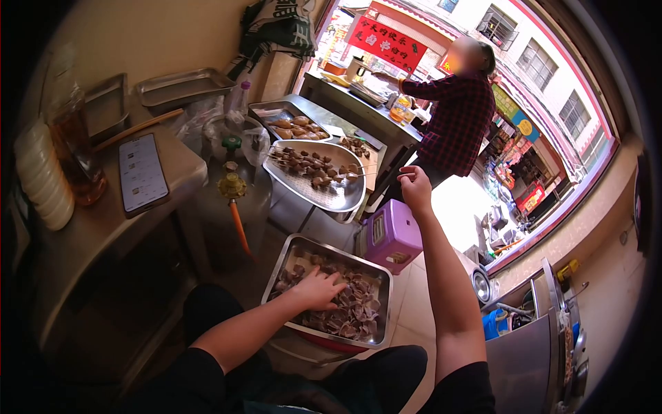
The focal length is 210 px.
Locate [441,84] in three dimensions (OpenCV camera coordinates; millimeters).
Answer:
(550, -577, 803)

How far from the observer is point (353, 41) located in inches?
70.58

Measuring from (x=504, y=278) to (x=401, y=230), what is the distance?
1.56 meters

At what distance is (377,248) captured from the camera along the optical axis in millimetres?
1106

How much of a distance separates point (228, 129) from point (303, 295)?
19.96 inches

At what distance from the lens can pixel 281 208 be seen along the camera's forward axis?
1.36 m

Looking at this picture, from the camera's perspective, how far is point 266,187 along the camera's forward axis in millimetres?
663

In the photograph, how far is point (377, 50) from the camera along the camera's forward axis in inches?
65.17

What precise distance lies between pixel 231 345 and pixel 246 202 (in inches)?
17.03

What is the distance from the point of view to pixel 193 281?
0.62 metres

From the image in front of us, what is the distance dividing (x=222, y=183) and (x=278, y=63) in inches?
40.58

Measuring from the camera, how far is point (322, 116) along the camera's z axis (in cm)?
115.1

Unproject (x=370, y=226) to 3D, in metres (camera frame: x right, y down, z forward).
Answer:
(0.246, 0.131, 1.200)

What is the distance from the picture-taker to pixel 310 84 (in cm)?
129.1

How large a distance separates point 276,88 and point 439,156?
1.14m

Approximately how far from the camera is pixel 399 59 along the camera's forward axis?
1640 mm

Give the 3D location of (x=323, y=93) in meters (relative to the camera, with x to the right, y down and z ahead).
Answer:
(-0.029, -0.758, 1.325)

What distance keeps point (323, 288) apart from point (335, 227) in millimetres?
870
